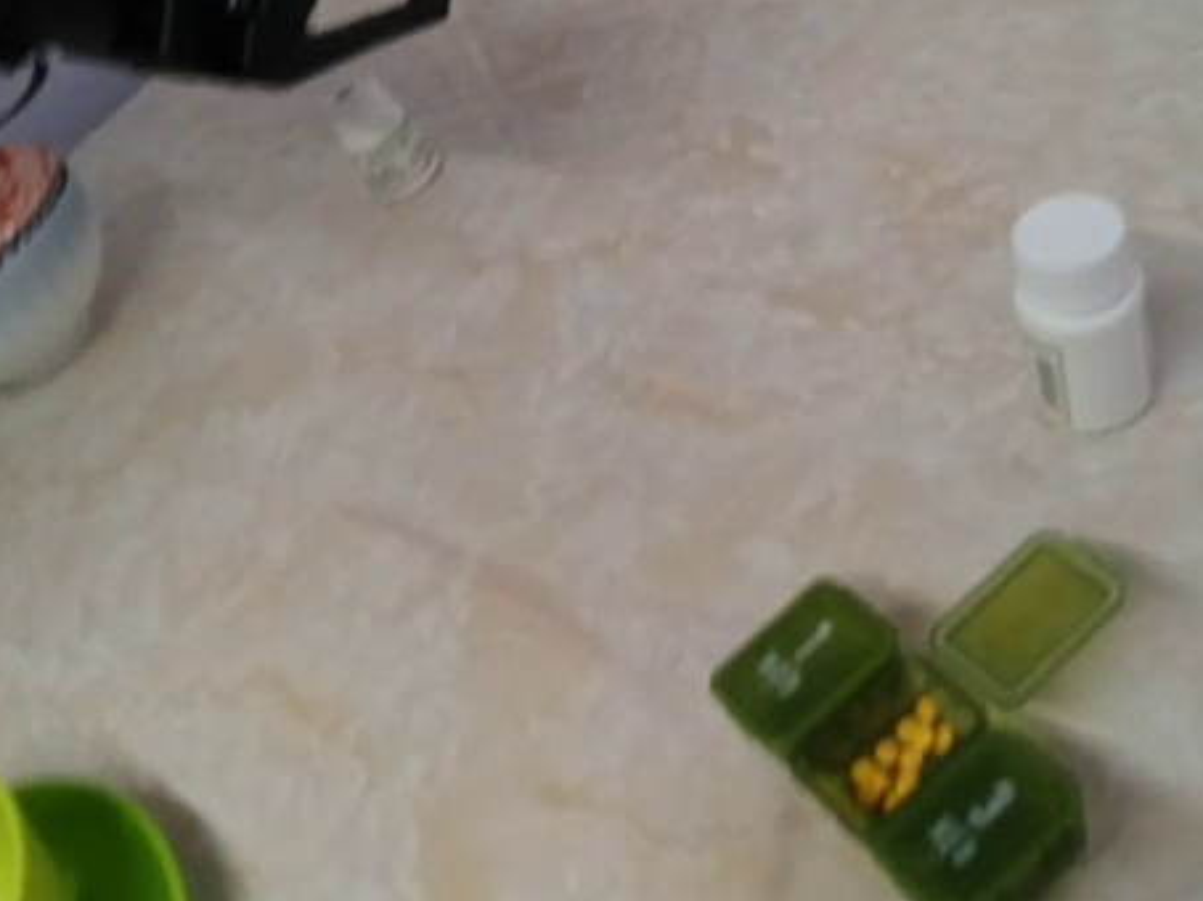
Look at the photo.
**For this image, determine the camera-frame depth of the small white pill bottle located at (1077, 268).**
31.6 centimetres

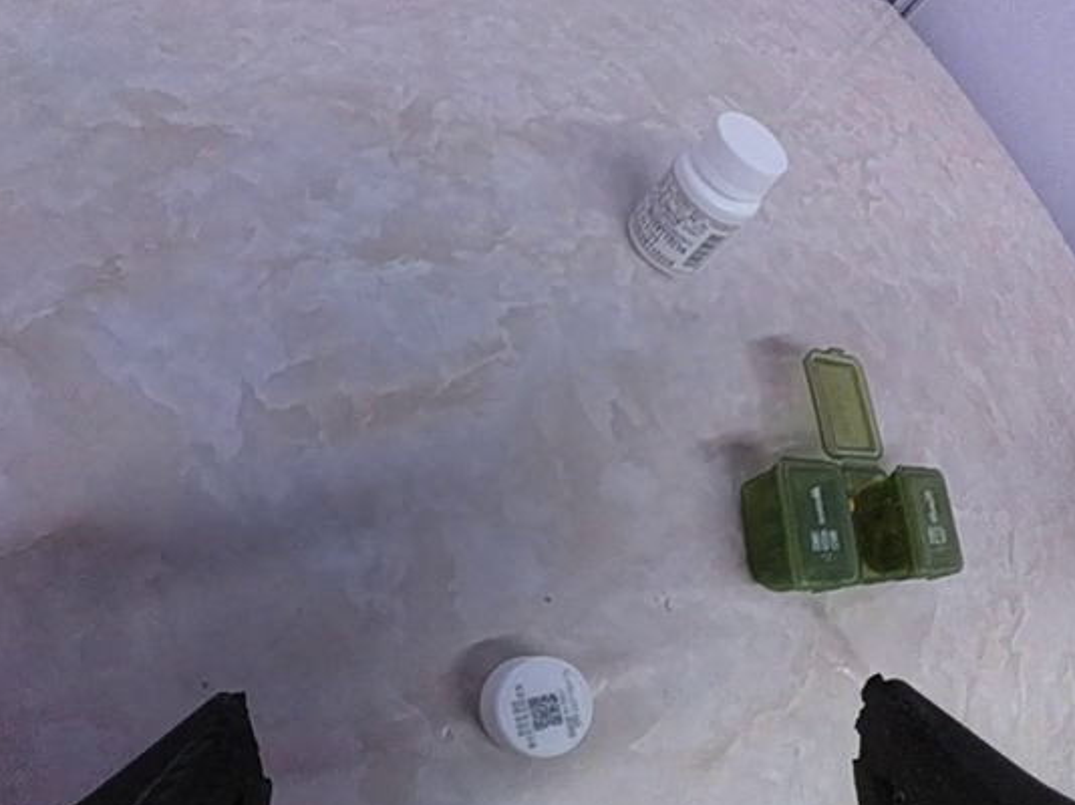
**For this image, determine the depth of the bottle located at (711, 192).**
22.4 centimetres

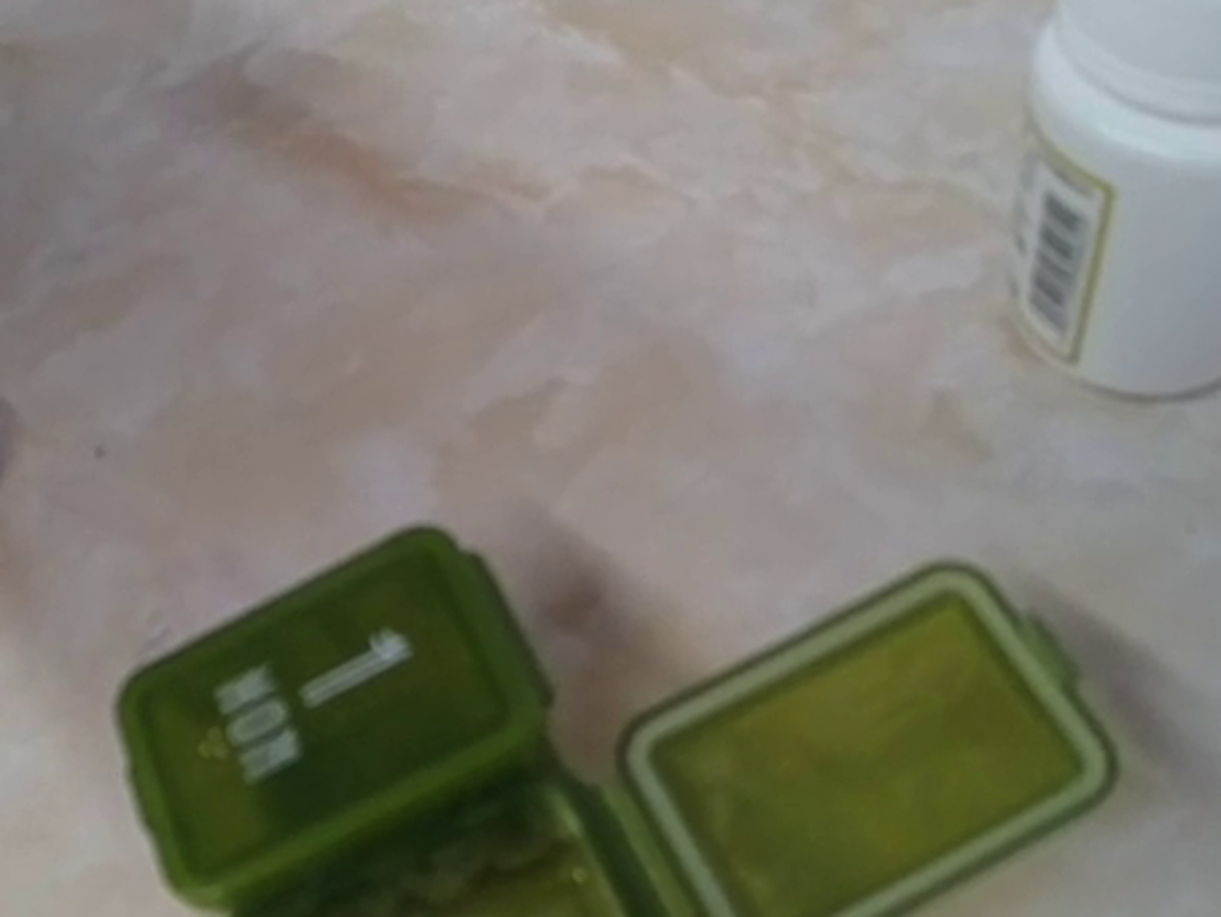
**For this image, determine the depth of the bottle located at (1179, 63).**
12.2 centimetres

